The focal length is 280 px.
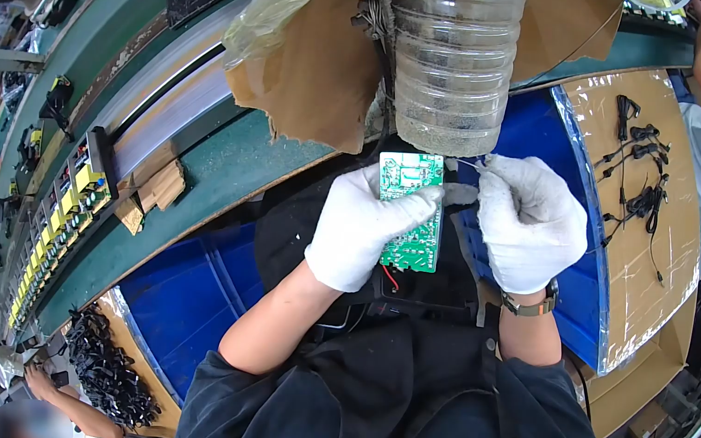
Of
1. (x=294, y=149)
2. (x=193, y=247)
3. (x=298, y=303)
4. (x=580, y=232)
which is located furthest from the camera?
(x=193, y=247)

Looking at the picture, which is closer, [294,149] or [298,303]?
[298,303]

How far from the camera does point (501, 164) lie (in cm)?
14.8

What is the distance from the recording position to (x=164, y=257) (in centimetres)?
50.9

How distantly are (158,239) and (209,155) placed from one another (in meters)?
0.130

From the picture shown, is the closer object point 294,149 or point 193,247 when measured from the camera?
point 294,149

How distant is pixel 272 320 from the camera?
10.52 inches

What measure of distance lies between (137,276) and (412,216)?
507 millimetres

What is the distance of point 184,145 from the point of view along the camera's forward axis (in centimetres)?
28.2

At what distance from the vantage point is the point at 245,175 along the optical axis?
284mm

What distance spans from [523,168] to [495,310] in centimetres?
22.4

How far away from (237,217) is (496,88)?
2.636 ft

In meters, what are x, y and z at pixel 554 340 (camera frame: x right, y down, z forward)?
(0.255, 0.145, 0.260)

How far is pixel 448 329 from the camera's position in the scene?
292 millimetres

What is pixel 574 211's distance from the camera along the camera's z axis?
0.431 feet

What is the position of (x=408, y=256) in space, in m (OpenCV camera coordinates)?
(0.043, 0.028, 0.207)

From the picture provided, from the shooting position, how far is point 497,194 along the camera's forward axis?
152 mm

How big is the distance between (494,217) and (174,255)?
2.040 ft

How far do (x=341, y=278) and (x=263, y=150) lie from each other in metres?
0.158

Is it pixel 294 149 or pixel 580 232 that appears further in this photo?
pixel 294 149

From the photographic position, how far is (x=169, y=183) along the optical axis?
10.86 inches

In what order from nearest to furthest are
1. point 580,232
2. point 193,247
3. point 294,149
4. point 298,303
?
point 580,232
point 298,303
point 294,149
point 193,247

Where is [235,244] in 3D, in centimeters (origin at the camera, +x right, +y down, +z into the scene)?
(-33.4, 6.8, 77.7)
